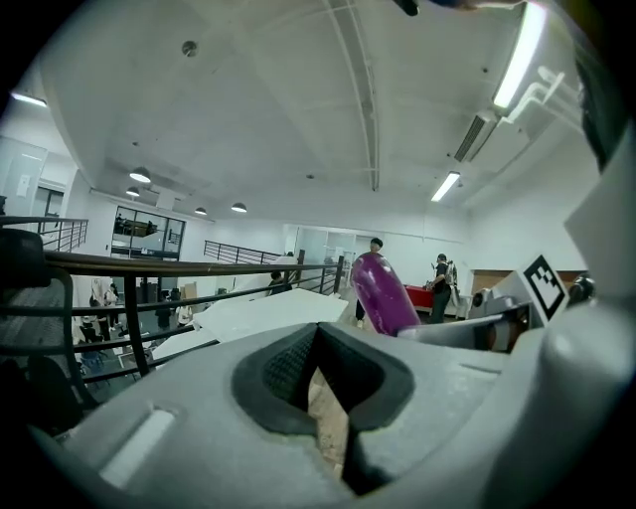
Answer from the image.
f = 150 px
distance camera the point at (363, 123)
6.5 feet
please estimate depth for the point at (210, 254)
23.0 feet
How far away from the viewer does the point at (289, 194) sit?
18.0 feet
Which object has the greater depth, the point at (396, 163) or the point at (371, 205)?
The point at (371, 205)
